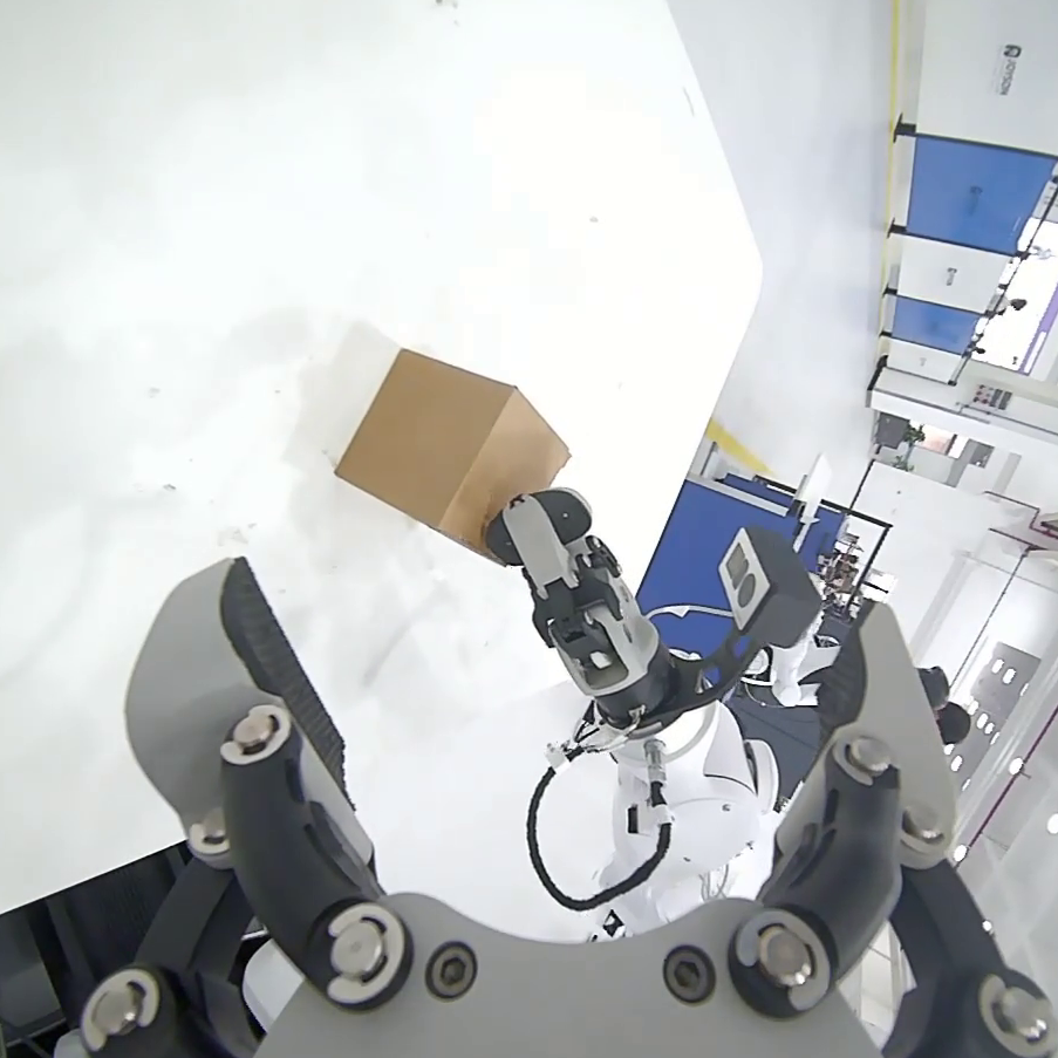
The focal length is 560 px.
Would you mind estimating how wide the carton @ [429, 439] is?
101 mm.
